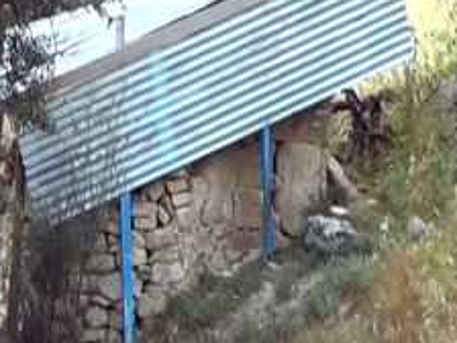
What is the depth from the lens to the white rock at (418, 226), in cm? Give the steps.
Edge pixels: (415, 215), (415, 241)
Actual span across the line of sight ~ 21.7 cm
Span in the image = 241 - 215 = 26 px
Focal length ~ 1250 px
Distance = focal length * actual span / span in the image = 1250 * 21.7 / 26 = 1043.3 cm
